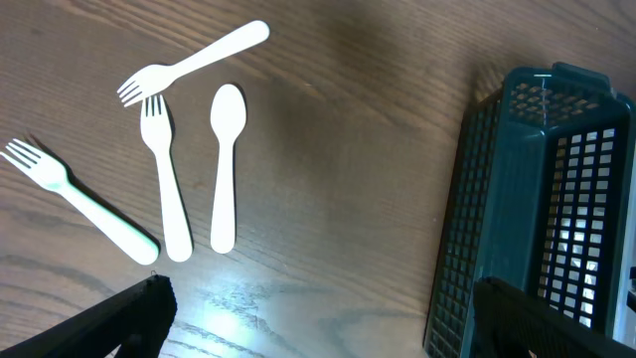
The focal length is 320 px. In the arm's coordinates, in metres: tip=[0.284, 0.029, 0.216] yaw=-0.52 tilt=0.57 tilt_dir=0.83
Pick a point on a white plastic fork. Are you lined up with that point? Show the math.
White plastic fork: pixel (155, 119)
Going straight down, the gripper lands at: (285, 235)
Offset right in the image ≈ -0.127 m
Offset up in the image ≈ 0.109 m
Image right, in the arm's axes = (cos(yaw), sin(yaw)) = (cos(-0.52), sin(-0.52)) = (0.868, -0.497)
Image up, in the arm's axes = (-sin(yaw), cos(yaw)) = (0.497, 0.868)
Move = offset right × image right + offset up × image up = -0.127 × (0.868, -0.497) + 0.109 × (0.497, 0.868) = (-0.056, 0.158) m
New position = tip + move = (0.284, 0.029) + (-0.056, 0.158) = (0.228, 0.187) m
Distance to move = √((-0.056)² + 0.158²) = 0.168 m
Lined up (within 0.02 m)? 0.168 ≥ 0.02, so no
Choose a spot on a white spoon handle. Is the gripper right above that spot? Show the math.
White spoon handle: pixel (224, 214)
Going straight down, the gripper lands at: (285, 235)
Offset right in the image ≈ -0.061 m
Offset up in the image ≈ 0.020 m
Image right, in the arm's axes = (cos(yaw), sin(yaw)) = (cos(-0.52), sin(-0.52)) = (0.868, -0.497)
Image up, in the arm's axes = (-sin(yaw), cos(yaw)) = (0.497, 0.868)
Move = offset right × image right + offset up × image up = -0.061 × (0.868, -0.497) + 0.020 × (0.497, 0.868) = (-0.043, 0.048) m
New position = tip + move = (0.284, 0.029) + (-0.043, 0.048) = (0.241, 0.077) m
Distance to move = √((-0.043)² + 0.048²) = 0.064 m
Lined up (within 0.02 m)? 0.064 ≥ 0.02, so no
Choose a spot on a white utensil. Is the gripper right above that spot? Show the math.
White utensil: pixel (38, 165)
Going straight down, the gripper lands at: (285, 235)
Offset right in the image ≈ -0.229 m
Offset up in the image ≈ 0.062 m
Image right, in the arm's axes = (cos(yaw), sin(yaw)) = (cos(-0.52), sin(-0.52)) = (0.868, -0.497)
Image up, in the arm's axes = (-sin(yaw), cos(yaw)) = (0.497, 0.868)
Move = offset right × image right + offset up × image up = -0.229 × (0.868, -0.497) + 0.062 × (0.497, 0.868) = (-0.168, 0.168) m
New position = tip + move = (0.284, 0.029) + (-0.168, 0.168) = (0.116, 0.197) m
Distance to move = √((-0.168)² + 0.168²) = 0.238 m
Lined up (within 0.02 m)? 0.238 ≥ 0.02, so no
